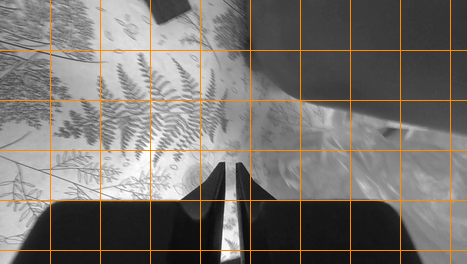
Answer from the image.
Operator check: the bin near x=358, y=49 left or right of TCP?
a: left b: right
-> b
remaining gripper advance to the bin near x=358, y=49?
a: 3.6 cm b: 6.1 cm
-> b
